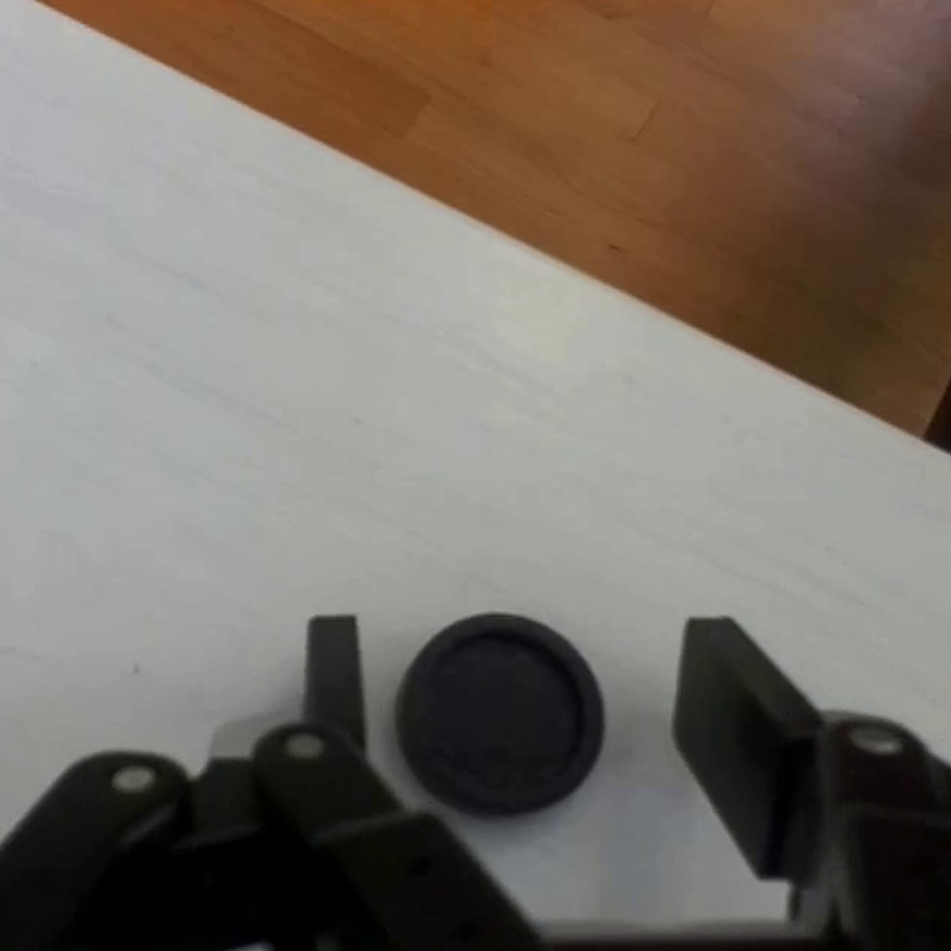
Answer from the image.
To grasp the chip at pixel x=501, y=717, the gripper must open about 3.2cm.
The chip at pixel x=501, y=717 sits 16.9cm from the camera.
